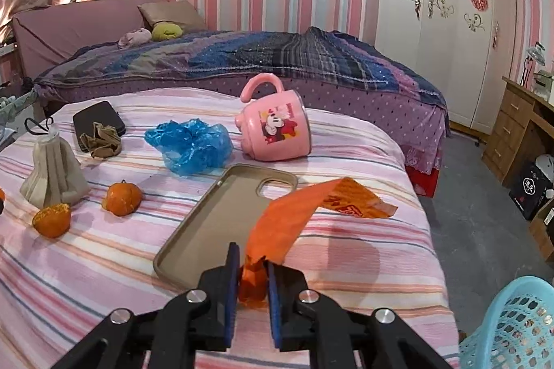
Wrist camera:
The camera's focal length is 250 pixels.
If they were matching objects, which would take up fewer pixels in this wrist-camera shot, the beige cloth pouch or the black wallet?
the black wallet
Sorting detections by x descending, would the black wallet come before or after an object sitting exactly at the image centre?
after
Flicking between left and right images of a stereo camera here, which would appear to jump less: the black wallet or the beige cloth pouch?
the black wallet
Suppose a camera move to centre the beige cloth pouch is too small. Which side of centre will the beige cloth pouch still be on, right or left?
left
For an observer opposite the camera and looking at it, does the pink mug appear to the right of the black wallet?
no
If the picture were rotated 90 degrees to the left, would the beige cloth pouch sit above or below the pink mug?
below
